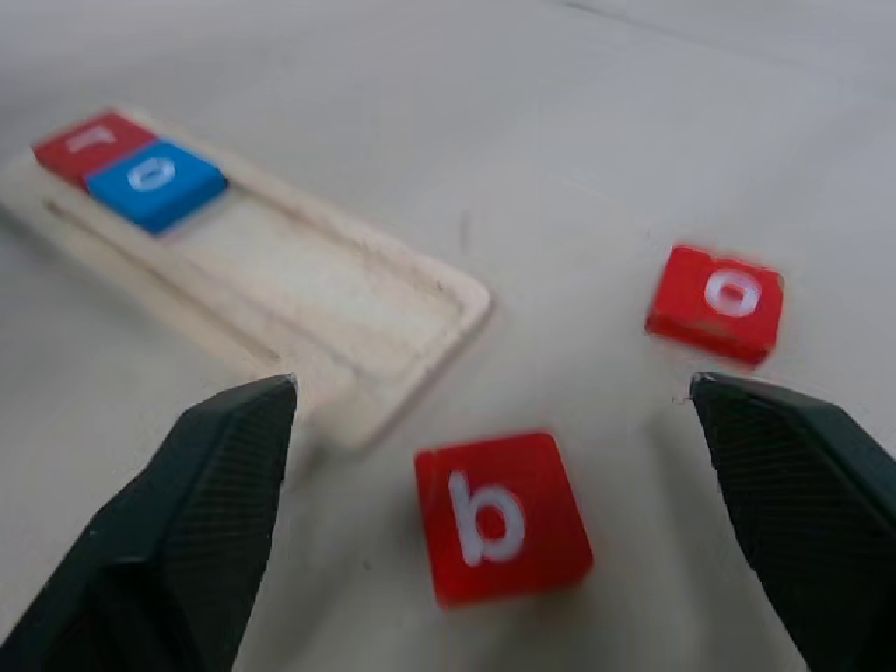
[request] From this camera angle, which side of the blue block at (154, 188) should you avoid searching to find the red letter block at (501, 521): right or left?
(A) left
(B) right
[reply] A
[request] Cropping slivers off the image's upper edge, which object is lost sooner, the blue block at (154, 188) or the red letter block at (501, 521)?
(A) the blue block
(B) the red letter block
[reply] A
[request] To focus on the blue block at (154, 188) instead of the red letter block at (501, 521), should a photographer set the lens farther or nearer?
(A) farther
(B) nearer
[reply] A
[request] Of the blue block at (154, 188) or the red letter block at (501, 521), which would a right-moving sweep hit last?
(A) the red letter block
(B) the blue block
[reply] A
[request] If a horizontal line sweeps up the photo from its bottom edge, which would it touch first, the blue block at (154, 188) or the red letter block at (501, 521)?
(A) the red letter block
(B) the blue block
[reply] A
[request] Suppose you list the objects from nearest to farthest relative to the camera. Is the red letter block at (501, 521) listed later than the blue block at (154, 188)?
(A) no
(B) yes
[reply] A
